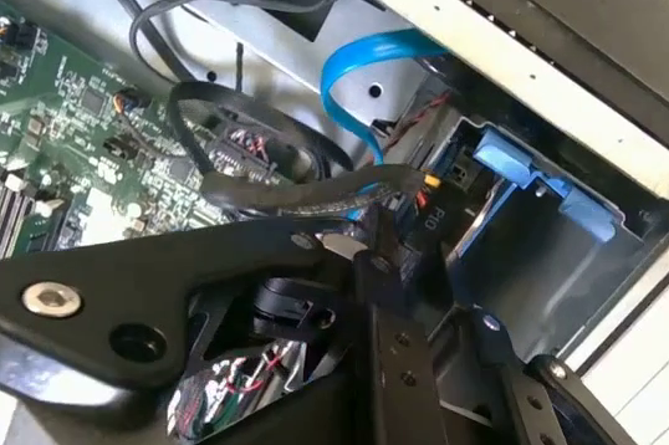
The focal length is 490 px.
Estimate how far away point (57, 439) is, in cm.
6.3
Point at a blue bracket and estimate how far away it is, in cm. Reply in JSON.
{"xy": [501, 155], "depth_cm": 13.7}
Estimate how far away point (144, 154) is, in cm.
28.5
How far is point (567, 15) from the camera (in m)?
0.114
